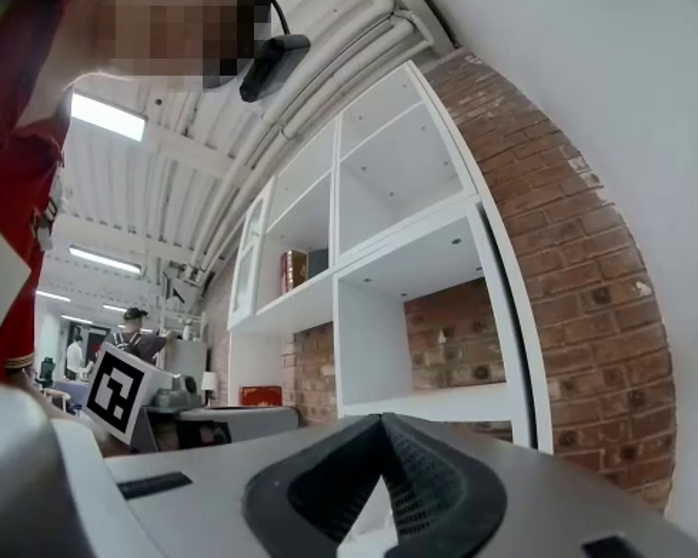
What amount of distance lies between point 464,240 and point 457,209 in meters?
0.06

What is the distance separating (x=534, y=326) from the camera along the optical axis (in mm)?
168

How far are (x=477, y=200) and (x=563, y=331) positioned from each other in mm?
373

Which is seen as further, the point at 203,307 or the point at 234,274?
the point at 203,307

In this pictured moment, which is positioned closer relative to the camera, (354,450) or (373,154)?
(354,450)

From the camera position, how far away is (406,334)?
20.55 inches

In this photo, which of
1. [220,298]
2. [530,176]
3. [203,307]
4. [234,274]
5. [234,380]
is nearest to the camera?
[530,176]

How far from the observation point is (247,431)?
147mm

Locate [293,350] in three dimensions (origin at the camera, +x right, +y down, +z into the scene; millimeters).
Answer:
(-291, 358, 1061)

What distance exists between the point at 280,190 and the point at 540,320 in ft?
3.54

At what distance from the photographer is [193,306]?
12.110 ft

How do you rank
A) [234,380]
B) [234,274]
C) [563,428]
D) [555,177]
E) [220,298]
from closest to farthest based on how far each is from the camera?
1. [563,428]
2. [555,177]
3. [234,380]
4. [234,274]
5. [220,298]

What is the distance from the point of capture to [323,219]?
766 millimetres

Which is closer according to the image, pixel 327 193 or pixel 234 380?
pixel 327 193

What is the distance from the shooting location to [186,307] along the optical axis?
138.61 inches

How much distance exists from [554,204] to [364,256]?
519mm

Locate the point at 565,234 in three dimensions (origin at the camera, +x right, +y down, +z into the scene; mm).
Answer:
(514, -127, 369)

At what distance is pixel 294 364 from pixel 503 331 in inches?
39.98

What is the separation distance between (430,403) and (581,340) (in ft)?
1.25

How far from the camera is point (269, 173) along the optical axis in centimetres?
175.7

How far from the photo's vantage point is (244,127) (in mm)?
1655

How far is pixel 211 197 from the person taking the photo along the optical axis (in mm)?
2332

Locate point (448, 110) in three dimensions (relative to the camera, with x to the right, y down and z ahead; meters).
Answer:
(0.397, -0.742, 0.759)
